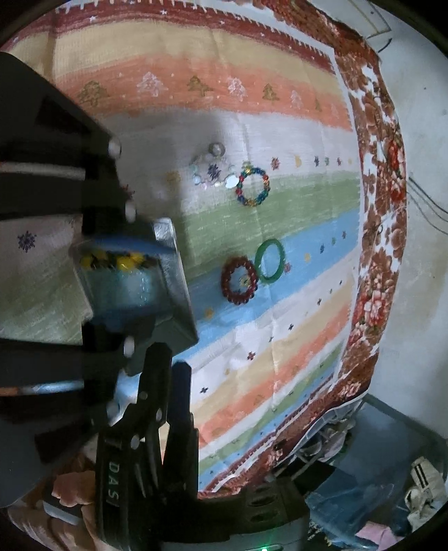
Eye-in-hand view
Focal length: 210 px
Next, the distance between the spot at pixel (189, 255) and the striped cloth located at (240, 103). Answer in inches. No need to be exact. 9 in.
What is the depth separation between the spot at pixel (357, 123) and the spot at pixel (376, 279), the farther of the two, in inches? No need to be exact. 12 in.
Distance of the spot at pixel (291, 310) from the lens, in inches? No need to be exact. 17 in.
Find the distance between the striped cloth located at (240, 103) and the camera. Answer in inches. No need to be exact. 9 in.
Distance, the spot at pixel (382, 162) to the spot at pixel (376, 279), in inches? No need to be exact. 19 in.
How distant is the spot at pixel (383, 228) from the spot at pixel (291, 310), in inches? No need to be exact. 23 in.
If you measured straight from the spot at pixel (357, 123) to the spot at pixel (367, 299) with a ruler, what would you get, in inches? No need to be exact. 27 in.
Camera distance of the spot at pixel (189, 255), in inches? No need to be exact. 11 in.
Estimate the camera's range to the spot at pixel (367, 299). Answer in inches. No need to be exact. 29 in.
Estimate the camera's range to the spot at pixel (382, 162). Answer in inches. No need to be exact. 20 in.
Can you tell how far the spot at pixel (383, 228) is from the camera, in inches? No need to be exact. 25 in.
